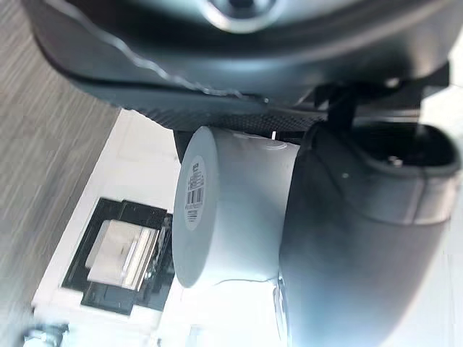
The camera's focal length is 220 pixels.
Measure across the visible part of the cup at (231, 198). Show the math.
Actual span ≈ 5.7 cm
Opposite edges: (217, 283), (243, 133)
Span in the image = √((243 − 217)² + (283 − 133)²) = 152 px
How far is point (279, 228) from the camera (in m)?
0.07
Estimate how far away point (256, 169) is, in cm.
7.9
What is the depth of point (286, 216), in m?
0.07
